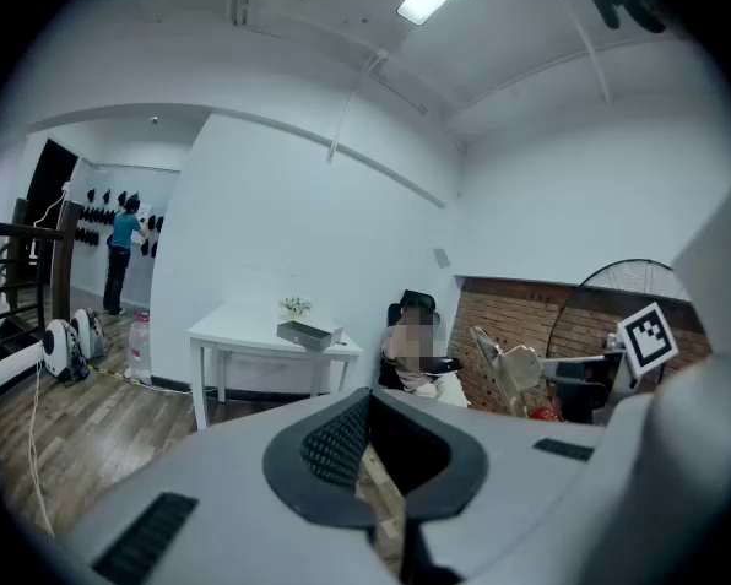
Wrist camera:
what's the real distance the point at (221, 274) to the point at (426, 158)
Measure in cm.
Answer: 212.8 centimeters
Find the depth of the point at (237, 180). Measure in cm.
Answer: 105.1 centimeters
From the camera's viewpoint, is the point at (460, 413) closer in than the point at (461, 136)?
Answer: yes
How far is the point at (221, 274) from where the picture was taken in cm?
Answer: 109.1 centimeters
